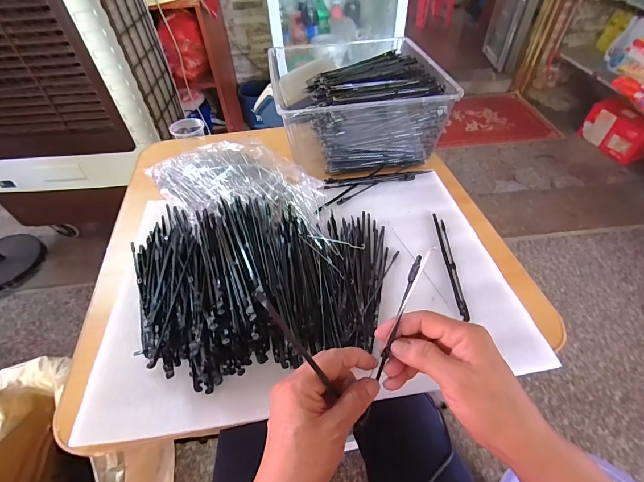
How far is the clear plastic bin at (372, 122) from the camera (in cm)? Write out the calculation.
Endpoints: (271, 90), (463, 90)
Real size ≈ 37.0 cm
Size in pixels = 463 − 271 = 192 px
Focal length ≈ 330 px
Depth = focal length × real size ÷ size in pixels = 330 × 37.0 ÷ 192 = 63.6 cm
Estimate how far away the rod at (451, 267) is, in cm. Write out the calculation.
Endpoints: (436, 216), (466, 321)
Real size ≈ 15.2 cm
Size in pixels = √((466 − 436)² + (321 − 216)²) = 109 px
Depth = focal length × real size ÷ size in pixels = 330 × 15.2 ÷ 109 = 46.0 cm
